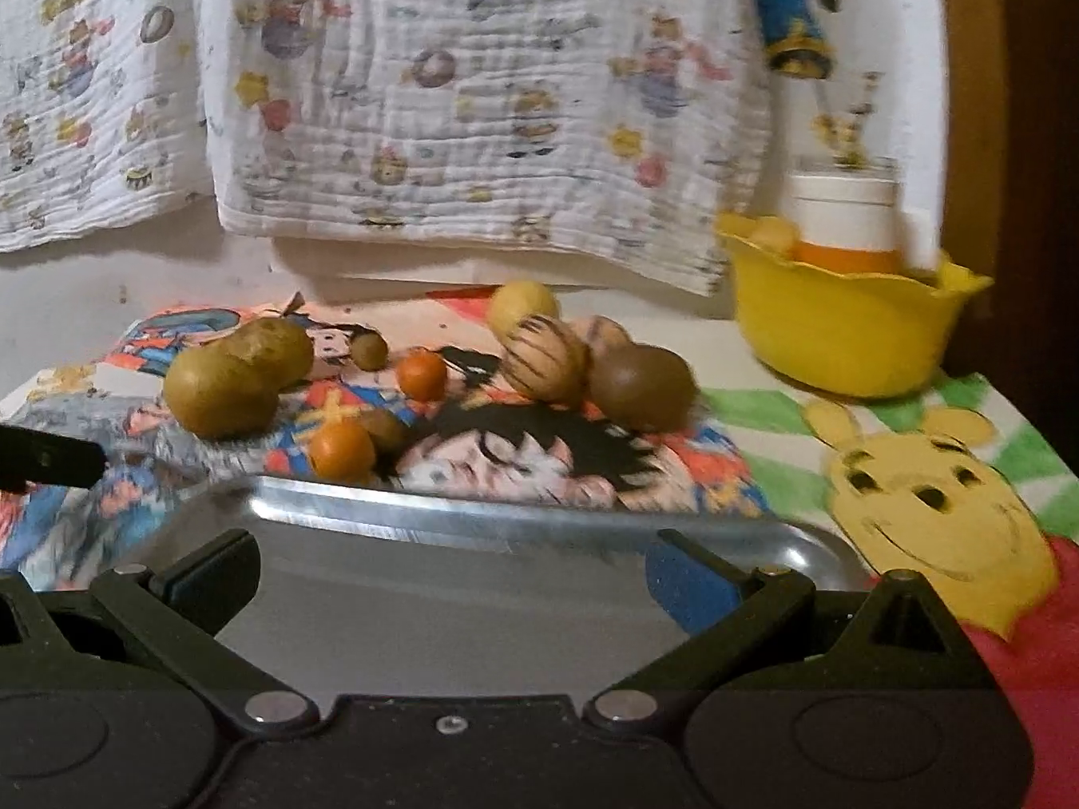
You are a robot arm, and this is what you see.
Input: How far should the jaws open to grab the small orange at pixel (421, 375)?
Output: 0.033 m
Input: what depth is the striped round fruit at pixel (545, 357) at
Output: 0.358 m
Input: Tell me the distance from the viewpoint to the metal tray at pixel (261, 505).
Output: 0.282 m
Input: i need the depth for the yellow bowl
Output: 0.311 m
